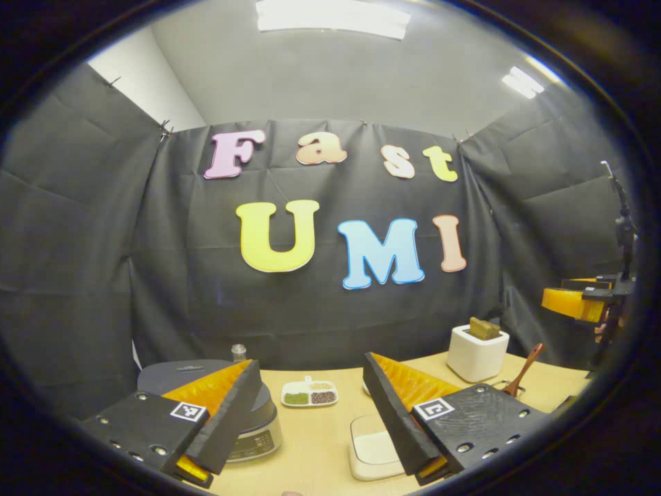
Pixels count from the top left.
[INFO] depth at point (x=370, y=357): 14.8 cm
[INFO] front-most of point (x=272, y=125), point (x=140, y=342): point (x=140, y=342)
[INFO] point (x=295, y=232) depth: 95.0 cm
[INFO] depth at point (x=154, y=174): 85.5 cm
